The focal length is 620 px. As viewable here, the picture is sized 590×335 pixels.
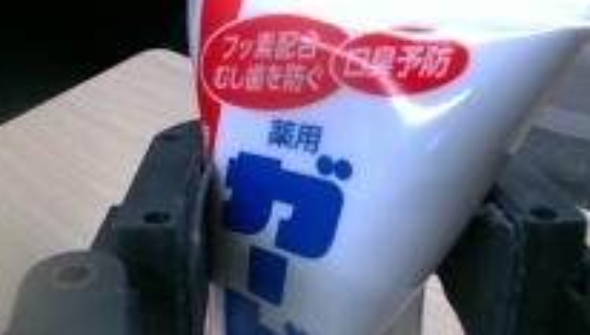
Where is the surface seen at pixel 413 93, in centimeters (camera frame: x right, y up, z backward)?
(1.3, 0.8, -7.0)

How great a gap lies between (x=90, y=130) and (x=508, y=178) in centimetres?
50.6

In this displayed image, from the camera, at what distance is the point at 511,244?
7.6cm

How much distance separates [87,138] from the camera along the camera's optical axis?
53.3 centimetres

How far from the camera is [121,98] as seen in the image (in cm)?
58.0

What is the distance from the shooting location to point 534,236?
7.4 centimetres

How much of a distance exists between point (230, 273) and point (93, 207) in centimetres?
39.6

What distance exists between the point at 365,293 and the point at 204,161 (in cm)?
2.9

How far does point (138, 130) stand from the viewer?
536 millimetres

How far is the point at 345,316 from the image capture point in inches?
3.18

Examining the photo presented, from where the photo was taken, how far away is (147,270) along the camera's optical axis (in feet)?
0.240

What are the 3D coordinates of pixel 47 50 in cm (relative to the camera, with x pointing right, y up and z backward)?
(-39.7, 18.8, -97.0)

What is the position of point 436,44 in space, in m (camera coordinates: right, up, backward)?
(0.016, 0.014, -0.069)

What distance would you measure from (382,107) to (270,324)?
35mm

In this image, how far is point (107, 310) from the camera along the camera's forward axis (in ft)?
0.203

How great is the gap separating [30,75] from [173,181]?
98.0cm

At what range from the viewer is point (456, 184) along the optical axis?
73 mm

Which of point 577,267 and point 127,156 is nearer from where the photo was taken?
point 577,267

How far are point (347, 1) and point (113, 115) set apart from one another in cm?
51.5

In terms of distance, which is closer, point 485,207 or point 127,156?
point 485,207
